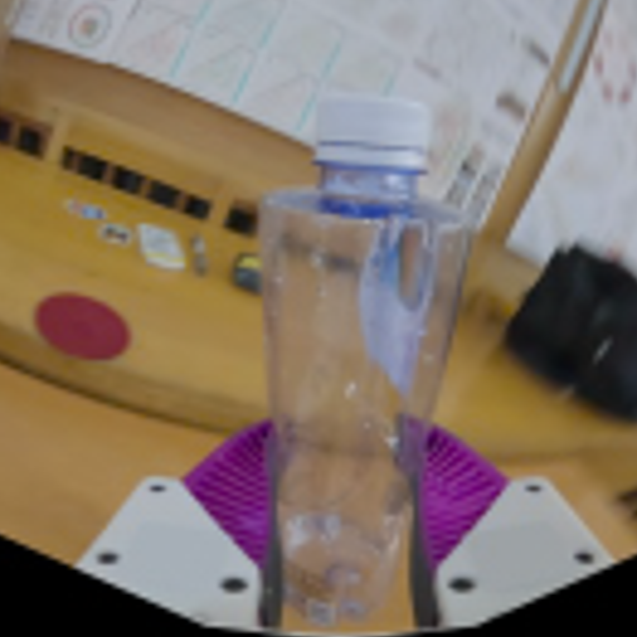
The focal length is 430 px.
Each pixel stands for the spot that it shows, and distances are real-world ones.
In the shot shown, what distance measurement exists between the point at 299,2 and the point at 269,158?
0.293 metres

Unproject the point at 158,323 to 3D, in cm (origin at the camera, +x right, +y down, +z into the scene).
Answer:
(-15.4, 0.8, 38.9)

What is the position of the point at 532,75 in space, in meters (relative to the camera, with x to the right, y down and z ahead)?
(0.473, -0.522, 0.737)

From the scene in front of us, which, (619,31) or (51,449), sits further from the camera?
(619,31)

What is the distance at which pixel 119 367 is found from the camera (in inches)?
12.25

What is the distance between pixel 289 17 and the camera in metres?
0.595

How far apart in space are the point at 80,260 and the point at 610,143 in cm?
121.4

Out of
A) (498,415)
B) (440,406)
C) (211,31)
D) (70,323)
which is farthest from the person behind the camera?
(211,31)

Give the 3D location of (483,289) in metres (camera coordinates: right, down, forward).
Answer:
(0.399, -0.063, 0.975)

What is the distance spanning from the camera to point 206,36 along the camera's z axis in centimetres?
58.3

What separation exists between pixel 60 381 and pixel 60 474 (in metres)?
0.090

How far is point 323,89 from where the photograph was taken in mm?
674

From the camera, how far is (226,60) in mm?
612

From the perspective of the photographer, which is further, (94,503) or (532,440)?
(532,440)

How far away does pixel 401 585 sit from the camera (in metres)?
0.286

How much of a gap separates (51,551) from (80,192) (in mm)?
542

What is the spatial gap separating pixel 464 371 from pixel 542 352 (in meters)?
0.258

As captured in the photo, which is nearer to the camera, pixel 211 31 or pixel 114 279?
pixel 114 279

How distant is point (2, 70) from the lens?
0.513 metres

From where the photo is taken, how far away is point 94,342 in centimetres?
31.4

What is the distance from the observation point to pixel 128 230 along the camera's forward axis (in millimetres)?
533

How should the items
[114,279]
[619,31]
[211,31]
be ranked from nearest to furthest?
[114,279] < [211,31] < [619,31]

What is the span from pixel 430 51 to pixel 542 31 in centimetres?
31.5
